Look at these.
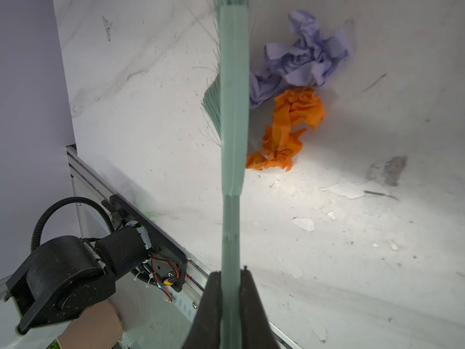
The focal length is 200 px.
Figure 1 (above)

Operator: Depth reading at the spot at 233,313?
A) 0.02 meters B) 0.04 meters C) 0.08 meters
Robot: C
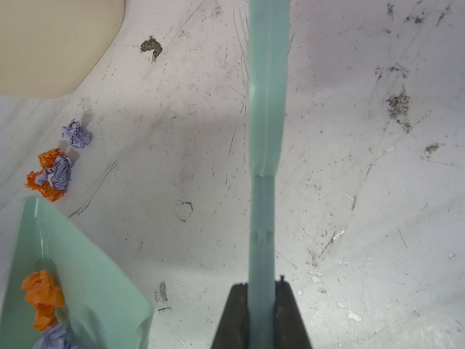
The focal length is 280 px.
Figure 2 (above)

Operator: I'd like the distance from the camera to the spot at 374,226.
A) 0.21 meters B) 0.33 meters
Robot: A
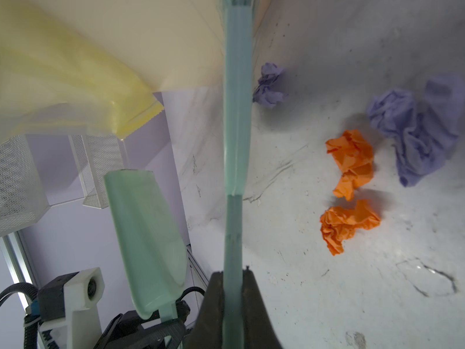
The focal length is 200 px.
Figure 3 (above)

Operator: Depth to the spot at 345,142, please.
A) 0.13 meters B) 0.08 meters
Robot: A
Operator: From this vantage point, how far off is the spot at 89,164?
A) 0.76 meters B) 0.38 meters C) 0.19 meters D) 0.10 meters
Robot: B
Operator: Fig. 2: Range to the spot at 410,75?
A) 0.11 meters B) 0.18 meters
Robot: B
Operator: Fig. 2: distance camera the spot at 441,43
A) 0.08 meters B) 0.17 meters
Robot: B
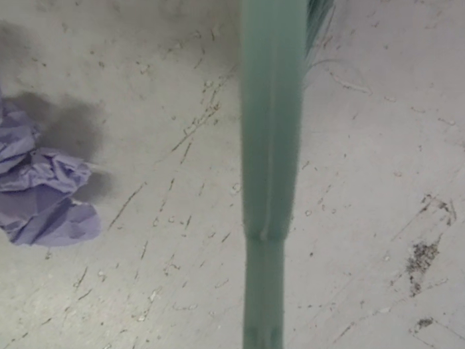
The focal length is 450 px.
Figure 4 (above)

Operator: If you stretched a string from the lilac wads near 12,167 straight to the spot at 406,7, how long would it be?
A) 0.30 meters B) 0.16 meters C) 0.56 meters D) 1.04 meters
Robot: B
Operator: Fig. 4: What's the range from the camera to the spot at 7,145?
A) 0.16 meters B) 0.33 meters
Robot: A
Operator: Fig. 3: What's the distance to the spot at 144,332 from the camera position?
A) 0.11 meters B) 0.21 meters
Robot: B
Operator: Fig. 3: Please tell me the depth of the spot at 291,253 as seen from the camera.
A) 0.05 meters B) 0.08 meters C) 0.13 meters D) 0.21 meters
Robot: D
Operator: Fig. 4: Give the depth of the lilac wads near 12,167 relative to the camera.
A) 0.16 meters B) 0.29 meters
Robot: A
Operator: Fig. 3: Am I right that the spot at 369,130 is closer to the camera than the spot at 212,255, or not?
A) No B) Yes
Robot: B
